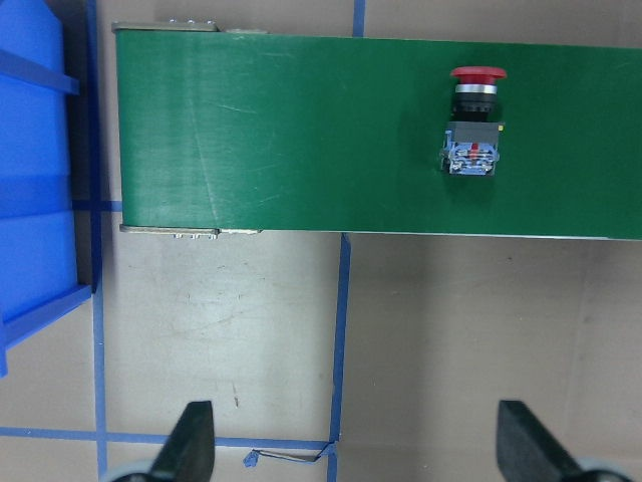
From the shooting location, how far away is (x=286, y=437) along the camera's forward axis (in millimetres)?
480

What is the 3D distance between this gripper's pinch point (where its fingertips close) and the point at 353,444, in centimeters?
35.6

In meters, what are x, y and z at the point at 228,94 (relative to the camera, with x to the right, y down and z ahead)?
(-0.074, -0.115, 0.361)

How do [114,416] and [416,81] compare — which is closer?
[416,81]

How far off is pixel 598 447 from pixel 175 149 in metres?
0.512

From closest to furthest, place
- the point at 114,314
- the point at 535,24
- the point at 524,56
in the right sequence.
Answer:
the point at 524,56 → the point at 535,24 → the point at 114,314

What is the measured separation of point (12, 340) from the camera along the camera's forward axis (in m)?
0.334

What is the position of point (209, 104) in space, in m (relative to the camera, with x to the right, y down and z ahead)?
(-0.089, -0.107, 0.362)

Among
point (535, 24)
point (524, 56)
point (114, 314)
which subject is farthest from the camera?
point (114, 314)

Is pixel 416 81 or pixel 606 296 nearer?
pixel 416 81

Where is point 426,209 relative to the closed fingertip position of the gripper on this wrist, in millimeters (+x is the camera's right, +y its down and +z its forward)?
(71, -84, 214)

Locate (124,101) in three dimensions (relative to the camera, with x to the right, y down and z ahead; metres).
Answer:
(-0.154, -0.109, 0.361)

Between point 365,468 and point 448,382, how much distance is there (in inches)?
4.98

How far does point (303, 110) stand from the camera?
0.364m

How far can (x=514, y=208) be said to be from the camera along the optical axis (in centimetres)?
37.5

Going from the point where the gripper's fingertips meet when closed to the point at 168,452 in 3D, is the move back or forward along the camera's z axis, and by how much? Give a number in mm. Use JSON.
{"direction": "back", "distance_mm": 46}

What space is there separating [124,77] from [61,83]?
76 mm

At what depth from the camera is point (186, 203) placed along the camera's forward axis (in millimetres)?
373

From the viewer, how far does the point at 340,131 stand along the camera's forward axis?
0.367 m

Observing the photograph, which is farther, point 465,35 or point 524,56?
point 465,35

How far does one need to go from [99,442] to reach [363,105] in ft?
1.388

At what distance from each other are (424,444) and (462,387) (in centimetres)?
7.3

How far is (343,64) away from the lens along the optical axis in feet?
1.176

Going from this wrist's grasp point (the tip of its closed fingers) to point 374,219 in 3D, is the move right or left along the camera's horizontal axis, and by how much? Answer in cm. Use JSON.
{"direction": "right", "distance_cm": 2.9}

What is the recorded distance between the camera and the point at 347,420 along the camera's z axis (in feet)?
1.567

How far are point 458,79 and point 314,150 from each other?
0.124 meters

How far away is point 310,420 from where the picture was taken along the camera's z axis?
18.78 inches
